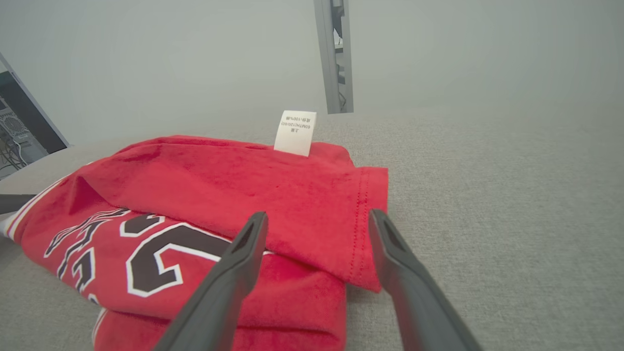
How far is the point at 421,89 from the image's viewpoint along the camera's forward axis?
24.36 inches

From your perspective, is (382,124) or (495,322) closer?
(495,322)

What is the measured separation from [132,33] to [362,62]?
1.893 ft

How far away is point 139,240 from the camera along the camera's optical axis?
0.136 metres

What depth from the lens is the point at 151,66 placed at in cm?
69.1

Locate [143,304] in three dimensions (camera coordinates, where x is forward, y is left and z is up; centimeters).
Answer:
(10.9, 7.7, -5.9)

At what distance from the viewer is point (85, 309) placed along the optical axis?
6.34 inches

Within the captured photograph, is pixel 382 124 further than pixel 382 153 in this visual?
Yes

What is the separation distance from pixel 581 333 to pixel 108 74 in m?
1.002

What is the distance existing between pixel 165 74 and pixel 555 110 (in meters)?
0.821

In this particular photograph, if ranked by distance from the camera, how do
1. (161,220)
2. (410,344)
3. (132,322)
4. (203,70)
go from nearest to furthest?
1. (410,344)
2. (132,322)
3. (161,220)
4. (203,70)

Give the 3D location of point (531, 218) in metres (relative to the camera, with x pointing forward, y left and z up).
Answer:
(0.161, -0.146, -0.028)

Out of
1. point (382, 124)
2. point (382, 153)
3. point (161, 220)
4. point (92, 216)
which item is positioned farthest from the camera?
point (382, 124)

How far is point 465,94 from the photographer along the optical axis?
606 mm

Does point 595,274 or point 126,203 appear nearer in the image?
point 595,274

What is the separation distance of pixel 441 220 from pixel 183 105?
77.1 centimetres

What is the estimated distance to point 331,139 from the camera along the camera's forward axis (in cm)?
30.0

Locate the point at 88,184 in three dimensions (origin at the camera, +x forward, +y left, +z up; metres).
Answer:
(0.199, 0.180, -0.007)

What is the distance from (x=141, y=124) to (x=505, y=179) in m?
0.933

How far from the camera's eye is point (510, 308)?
11.8cm

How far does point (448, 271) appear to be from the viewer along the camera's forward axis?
140 millimetres

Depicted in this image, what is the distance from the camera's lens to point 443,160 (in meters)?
0.231

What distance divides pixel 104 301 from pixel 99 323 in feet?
0.048
